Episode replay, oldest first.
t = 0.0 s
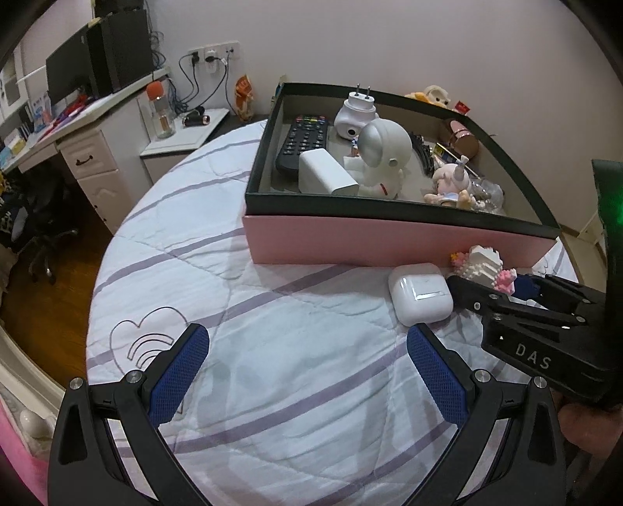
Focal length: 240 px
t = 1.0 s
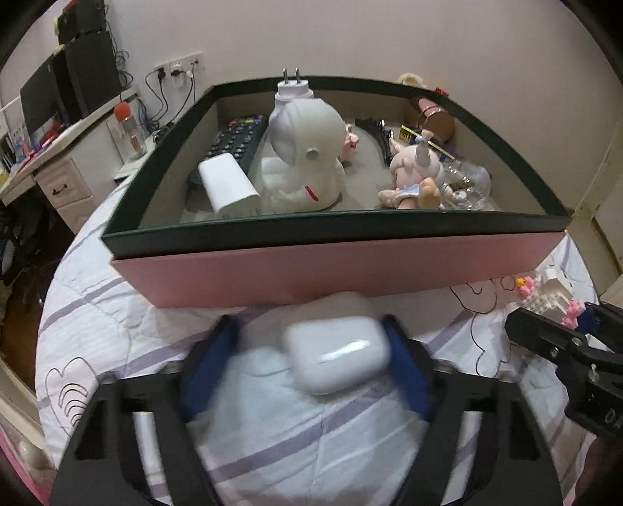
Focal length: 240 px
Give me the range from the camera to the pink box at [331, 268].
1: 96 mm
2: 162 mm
1: 96 mm

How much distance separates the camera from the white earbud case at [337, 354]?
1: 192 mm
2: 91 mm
2: 91 mm

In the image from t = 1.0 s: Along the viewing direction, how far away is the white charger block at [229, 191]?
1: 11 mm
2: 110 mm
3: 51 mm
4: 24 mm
2: 110 mm

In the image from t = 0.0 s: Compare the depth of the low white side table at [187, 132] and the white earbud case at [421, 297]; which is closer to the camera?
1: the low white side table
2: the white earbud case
2: the white earbud case

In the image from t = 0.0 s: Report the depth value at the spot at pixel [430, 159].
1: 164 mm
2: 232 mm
2: 232 mm

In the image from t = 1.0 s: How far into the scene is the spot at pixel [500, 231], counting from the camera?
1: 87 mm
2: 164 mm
1: 87 mm

